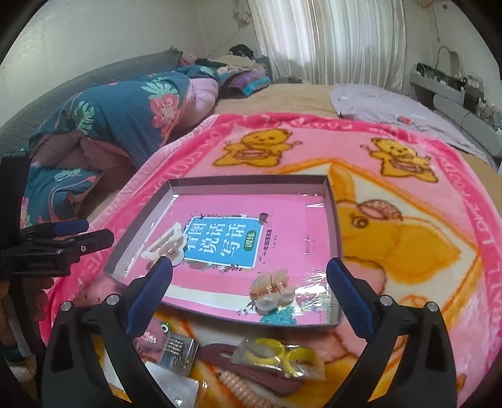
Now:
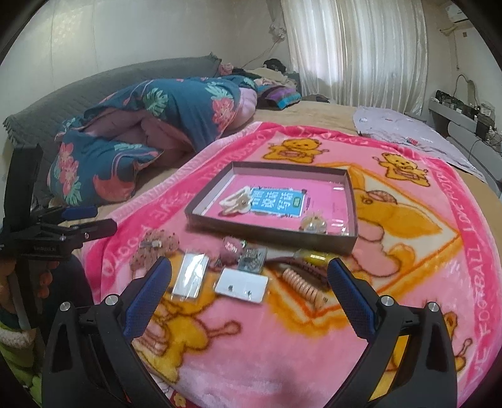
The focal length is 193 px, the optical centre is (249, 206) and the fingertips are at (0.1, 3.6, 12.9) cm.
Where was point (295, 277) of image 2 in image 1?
[237, 385]
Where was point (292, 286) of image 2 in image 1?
[233, 395]
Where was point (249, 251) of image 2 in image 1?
[173, 342]
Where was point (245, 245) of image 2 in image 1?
[168, 331]
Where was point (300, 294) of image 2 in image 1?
[244, 406]
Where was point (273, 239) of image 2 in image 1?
[209, 318]
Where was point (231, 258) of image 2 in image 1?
[151, 348]
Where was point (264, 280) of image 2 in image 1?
[194, 386]
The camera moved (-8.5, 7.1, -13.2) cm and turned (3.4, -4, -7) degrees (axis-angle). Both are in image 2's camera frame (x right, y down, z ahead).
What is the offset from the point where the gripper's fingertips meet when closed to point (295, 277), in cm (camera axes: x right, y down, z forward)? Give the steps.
Match in image 1: (237, 385)
Lens distortion: too large to triangulate
Depth ≈ 23.9 cm
Right of the camera ≈ 6.2 cm
Down from the camera ≈ 9.5 cm
Offset = (right, down, depth) - fingertips = (6.2, 9.5, 23.9) - (0.1, 3.6, 12.9) = (6.1, 5.9, 11.0) cm
If I closed now, would that point be between the fingertips? no
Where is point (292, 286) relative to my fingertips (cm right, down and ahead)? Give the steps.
Match in image 1: (233, 395)
Lens distortion: too large to triangulate
Depth ≈ 23.6 cm
Right of the camera ≈ 5.8 cm
Down from the camera ≈ 10.6 cm
Offset = (right, down, depth) - fingertips = (5.8, 10.6, 23.6) - (0.1, 3.6, 12.9) = (5.7, 7.0, 10.7) cm
If I closed now, would that point be between the fingertips? no
